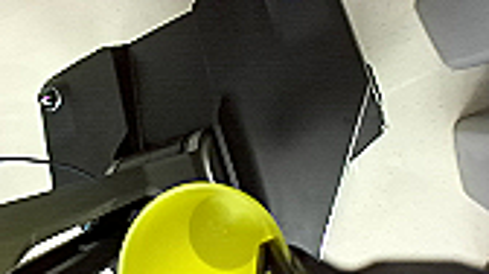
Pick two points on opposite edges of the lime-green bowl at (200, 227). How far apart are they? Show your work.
Real size ≈ 7.9 cm
Opposite edges: (129, 227), (277, 227)
Apparent size = 277 − 129 = 148 px
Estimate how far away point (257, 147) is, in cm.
41.0
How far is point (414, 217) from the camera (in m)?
0.649
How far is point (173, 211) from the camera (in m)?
0.156
